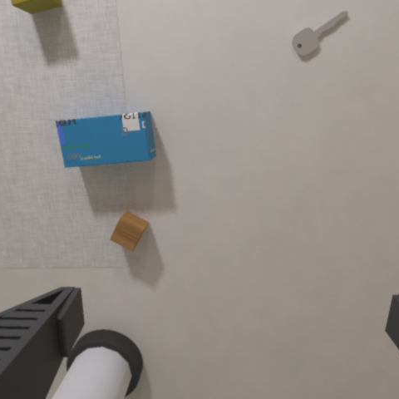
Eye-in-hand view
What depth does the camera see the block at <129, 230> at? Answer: Roughly 36.2 cm.
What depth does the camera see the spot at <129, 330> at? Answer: Roughly 42.6 cm.
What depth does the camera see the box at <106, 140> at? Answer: Roughly 33.4 cm.
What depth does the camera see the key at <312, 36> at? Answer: Roughly 32.4 cm.
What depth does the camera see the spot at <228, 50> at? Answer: Roughly 33.6 cm.
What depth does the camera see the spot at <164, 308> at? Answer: Roughly 41.5 cm.
